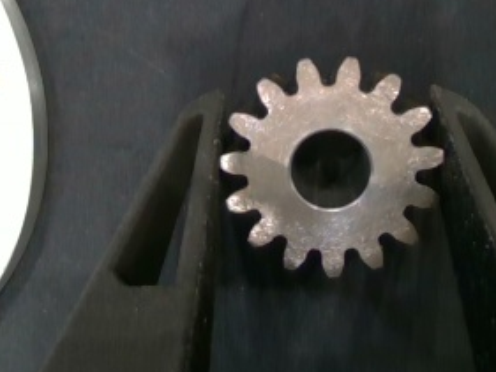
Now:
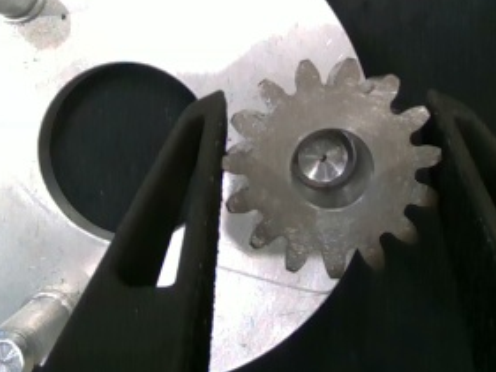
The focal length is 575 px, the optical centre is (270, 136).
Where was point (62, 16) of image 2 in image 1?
out of view
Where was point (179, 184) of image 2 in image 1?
on the gripper
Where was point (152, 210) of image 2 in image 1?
on the gripper
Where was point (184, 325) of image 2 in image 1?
on the gripper
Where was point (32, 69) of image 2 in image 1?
out of view
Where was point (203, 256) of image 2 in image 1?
on the gripper
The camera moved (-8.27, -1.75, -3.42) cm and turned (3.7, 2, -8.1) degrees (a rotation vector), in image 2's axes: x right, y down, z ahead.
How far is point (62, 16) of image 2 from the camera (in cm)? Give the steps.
In image 1: out of view, so can't triangulate
Depth ≈ 15.9 cm
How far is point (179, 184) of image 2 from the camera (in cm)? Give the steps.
In image 1: it moves with the camera, so can't triangulate
Depth ≈ 9.6 cm
